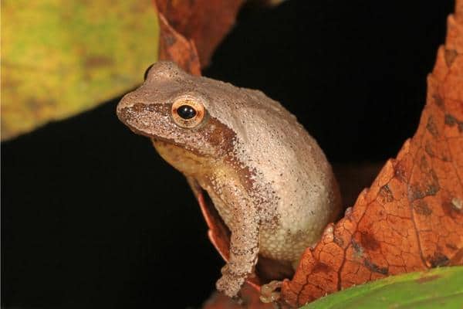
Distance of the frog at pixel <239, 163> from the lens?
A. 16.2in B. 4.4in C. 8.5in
B
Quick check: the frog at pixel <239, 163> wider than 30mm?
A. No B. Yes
A
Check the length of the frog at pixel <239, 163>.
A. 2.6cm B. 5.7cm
A
